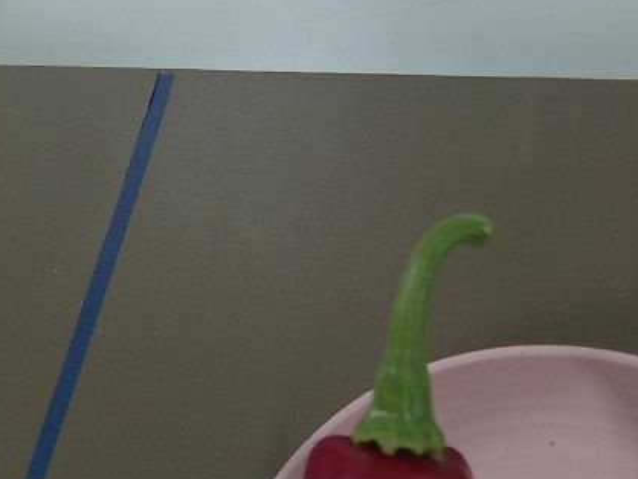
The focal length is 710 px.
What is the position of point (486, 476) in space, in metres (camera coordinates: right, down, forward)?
(0.051, 0.072, 0.218)

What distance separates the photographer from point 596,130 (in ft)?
0.788

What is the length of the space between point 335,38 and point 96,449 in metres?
0.261

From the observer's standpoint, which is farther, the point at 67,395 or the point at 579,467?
the point at 67,395

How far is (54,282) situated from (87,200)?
41 mm

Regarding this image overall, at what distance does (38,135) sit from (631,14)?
304mm

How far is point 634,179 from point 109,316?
0.215 m

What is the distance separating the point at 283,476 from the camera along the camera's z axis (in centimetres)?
21.8

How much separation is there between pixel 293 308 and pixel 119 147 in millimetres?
126

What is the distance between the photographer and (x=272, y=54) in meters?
0.436

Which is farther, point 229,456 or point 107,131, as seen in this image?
point 107,131

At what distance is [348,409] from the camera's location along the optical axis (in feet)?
0.708

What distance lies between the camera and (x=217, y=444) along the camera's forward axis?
26.8 centimetres

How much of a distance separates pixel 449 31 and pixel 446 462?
313 millimetres

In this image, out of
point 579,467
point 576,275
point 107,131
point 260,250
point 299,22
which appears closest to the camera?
point 579,467

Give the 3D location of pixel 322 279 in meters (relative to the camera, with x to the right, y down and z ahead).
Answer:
(0.001, 0.015, 0.269)

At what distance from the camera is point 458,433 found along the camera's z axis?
0.219m

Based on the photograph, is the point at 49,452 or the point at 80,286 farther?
the point at 80,286

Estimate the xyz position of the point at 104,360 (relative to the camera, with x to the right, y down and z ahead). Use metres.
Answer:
(-0.090, 0.051, 0.302)

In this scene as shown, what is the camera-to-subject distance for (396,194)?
0.871 feet

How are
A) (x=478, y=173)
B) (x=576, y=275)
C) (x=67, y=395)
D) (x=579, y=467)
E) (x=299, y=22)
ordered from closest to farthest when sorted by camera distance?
(x=579, y=467) → (x=576, y=275) → (x=478, y=173) → (x=67, y=395) → (x=299, y=22)

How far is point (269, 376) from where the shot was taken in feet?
0.876

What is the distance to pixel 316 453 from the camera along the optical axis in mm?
129
